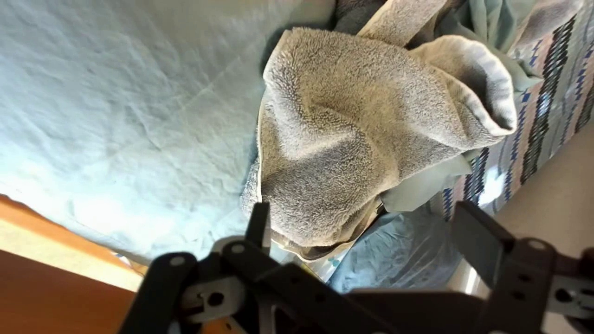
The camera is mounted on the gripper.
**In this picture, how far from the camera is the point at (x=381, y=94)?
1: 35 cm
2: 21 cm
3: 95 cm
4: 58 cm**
1

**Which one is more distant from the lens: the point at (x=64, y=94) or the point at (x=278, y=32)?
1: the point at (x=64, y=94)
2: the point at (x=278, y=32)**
2

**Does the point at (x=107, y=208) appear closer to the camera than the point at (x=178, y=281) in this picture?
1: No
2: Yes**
1

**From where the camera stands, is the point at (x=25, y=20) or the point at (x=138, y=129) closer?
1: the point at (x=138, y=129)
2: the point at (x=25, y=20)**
2

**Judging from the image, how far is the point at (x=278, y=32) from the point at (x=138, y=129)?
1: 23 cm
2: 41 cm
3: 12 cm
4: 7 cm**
3

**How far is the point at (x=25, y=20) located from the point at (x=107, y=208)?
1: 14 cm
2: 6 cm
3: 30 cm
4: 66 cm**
1

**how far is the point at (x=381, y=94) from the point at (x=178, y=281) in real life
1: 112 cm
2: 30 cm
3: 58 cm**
2

